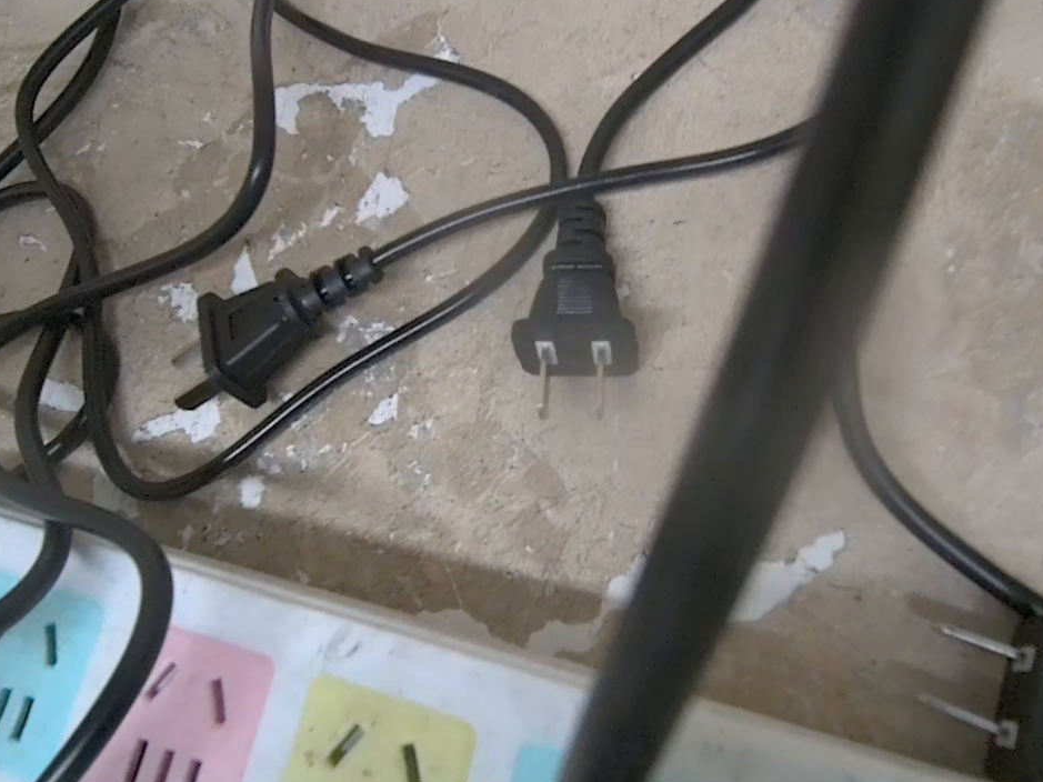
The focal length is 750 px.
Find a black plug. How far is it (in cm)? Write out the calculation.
Location: (575, 334)
Endpoints: (512, 328), (618, 301)
Apparent size = sqrt((618 - 512)**2 + (328 - 301)**2) = 109 px
Actual size ~ 2.4 cm
Depth = focal length * actual size / apparent size = 750 * 2.4 / 109 = 16.5 cm
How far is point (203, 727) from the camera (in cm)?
14.2
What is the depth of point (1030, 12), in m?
0.180
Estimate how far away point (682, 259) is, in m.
0.182
